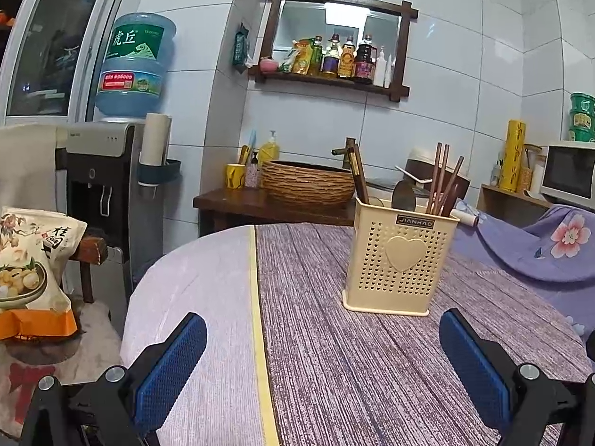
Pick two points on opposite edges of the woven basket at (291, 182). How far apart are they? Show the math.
True span ≈ 13.6 cm
Edges: (306, 203), (309, 164)
Span in the image = √((309 - 306)² + (203 - 164)²) = 39 px
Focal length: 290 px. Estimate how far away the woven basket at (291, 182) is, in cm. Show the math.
Depth = focal length · true span / span in the image = 290 · 13.6 / 39 = 101.1 cm
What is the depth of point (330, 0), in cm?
112.4
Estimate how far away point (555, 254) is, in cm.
71.0
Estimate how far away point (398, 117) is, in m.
1.32
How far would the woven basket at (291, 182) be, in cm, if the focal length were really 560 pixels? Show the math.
Depth = focal length · true span / span in the image = 560 · 13.6 / 39 = 195.3 cm
